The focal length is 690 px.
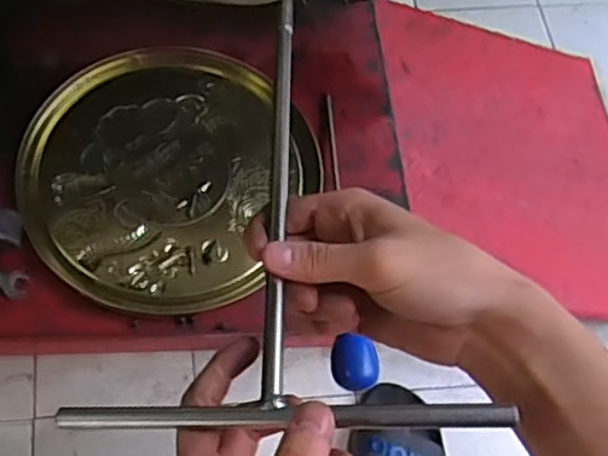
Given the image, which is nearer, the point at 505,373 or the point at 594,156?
the point at 505,373

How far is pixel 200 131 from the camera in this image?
0.631 m

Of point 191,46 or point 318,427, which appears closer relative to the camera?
point 318,427

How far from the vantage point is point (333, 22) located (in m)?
0.722

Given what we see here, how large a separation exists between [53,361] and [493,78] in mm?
711

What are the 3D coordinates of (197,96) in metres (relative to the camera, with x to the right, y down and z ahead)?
(-0.100, -0.124, 0.646)

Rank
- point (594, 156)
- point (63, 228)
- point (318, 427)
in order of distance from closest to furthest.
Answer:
point (318, 427) < point (63, 228) < point (594, 156)

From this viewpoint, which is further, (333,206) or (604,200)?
(604,200)

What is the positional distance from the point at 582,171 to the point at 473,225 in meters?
0.259

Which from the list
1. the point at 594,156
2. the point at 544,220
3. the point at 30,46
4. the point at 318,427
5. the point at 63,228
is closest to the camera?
the point at 318,427

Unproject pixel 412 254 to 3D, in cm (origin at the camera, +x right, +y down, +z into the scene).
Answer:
(4.9, 1.2, 32.8)

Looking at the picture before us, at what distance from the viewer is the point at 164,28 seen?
26.65 inches

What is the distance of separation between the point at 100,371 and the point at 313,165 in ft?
1.348

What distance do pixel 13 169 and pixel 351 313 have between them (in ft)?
1.247

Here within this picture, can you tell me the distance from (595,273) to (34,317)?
718 mm

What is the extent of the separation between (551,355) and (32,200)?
0.430 m

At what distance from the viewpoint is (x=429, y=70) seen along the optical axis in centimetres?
94.6

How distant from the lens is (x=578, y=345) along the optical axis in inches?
13.06

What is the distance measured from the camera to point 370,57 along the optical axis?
701 mm

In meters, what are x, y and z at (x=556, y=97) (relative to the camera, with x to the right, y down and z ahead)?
(0.360, -0.189, 1.069)

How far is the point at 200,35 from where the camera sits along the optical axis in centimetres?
67.7

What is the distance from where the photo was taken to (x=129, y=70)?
2.157ft

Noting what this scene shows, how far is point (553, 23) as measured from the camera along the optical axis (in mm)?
1194
